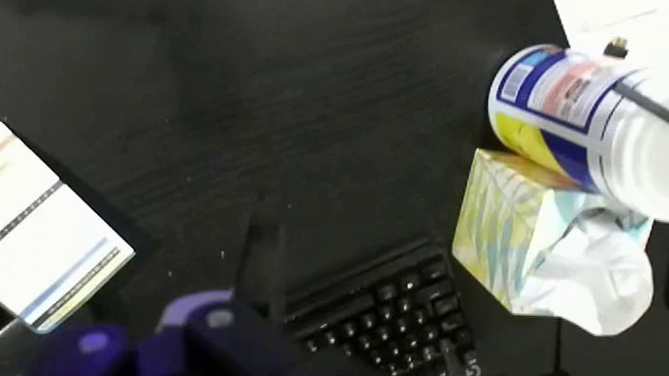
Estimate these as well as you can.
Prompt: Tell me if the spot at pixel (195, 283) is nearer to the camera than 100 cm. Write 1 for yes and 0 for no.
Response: 1

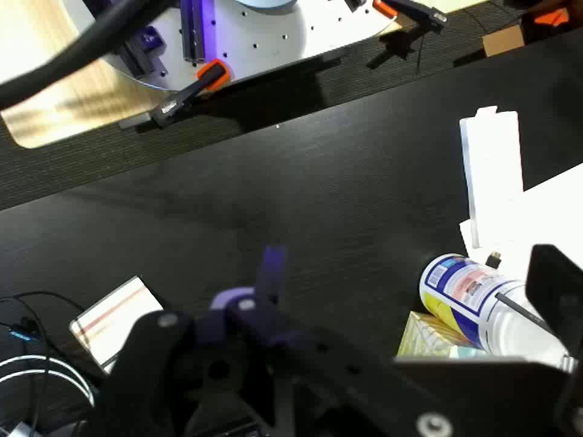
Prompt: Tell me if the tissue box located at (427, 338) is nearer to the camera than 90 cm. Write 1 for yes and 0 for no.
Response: 1

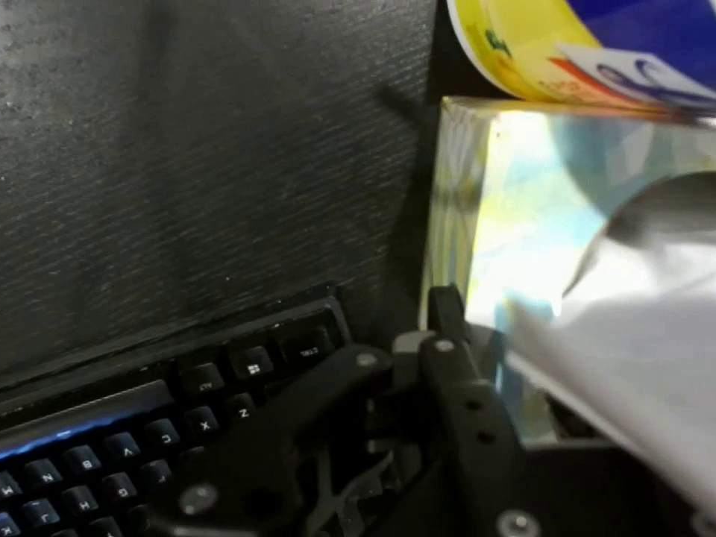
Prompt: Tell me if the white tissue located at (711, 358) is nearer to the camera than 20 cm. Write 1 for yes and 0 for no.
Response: 1

